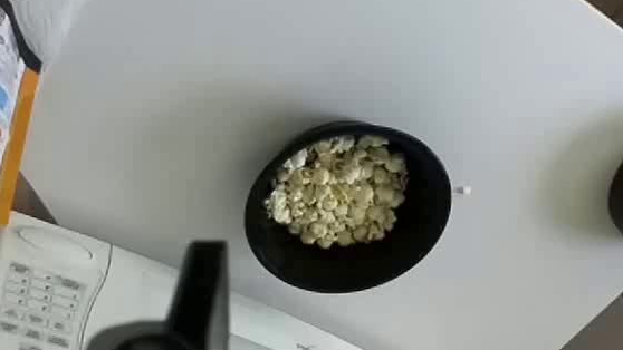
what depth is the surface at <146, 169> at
It's 28.0 in away.
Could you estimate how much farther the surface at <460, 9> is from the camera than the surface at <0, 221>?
Looks like 6.4 in.
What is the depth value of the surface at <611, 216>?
Roughly 32.4 in from the viewpoint.
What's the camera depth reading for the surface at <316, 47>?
26.4 in, roughly.
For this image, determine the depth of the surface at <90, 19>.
About 24.7 in.
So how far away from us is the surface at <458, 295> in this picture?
Roughly 33.7 in.
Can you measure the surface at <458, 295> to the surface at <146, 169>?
They're about 14.0 in apart.
